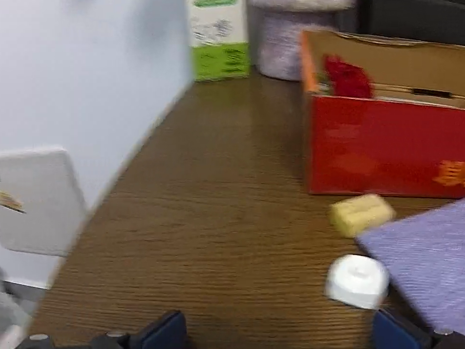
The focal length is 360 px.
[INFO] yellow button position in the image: not in frame
